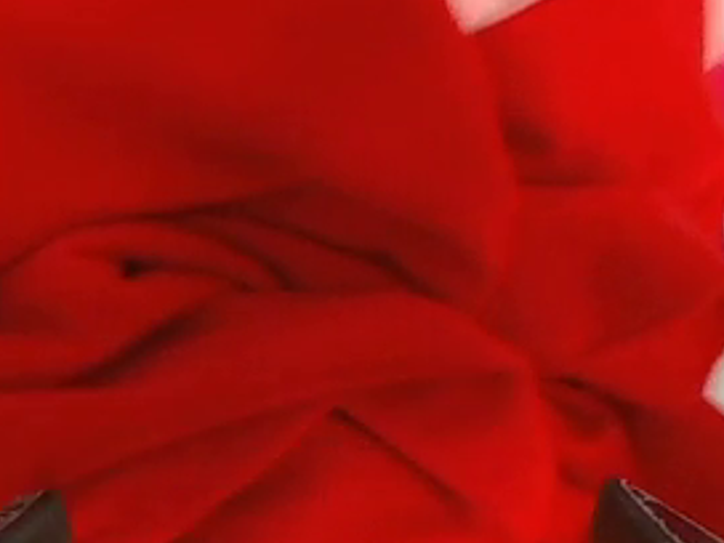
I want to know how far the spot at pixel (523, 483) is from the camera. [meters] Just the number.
0.164

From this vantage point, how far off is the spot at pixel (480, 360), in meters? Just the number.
0.159

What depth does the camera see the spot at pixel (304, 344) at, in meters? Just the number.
0.153

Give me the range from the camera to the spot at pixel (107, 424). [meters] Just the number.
0.153

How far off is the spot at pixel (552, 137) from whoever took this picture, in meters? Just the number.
0.187

